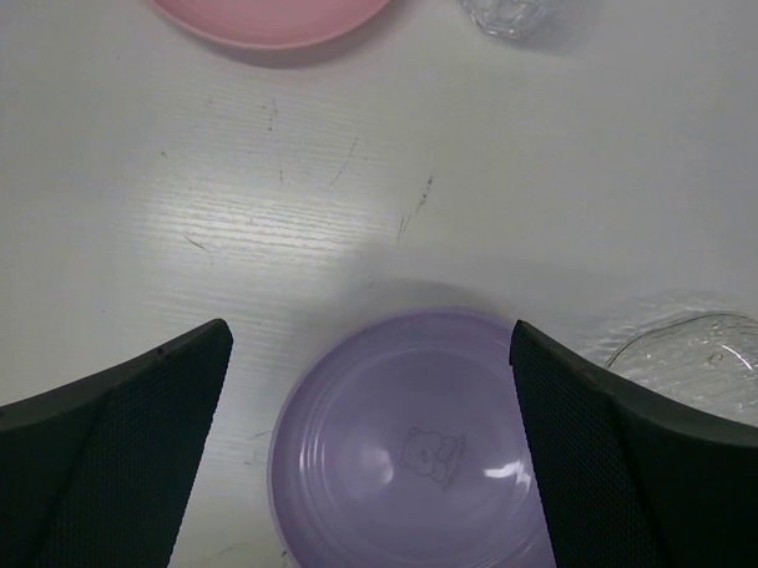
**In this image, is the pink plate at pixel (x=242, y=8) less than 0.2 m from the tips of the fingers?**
no

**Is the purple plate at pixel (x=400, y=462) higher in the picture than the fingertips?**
no

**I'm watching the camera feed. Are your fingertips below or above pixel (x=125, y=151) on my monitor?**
below

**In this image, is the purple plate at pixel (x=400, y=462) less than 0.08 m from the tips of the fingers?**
no

